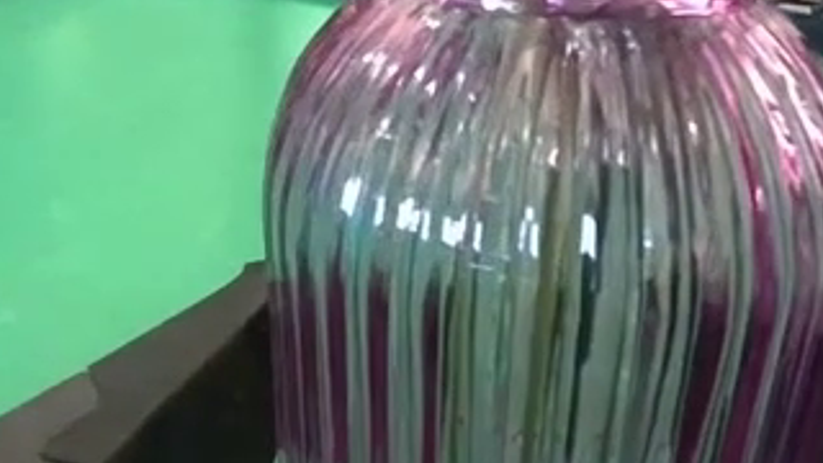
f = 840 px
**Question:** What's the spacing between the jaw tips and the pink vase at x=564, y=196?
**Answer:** 4 cm

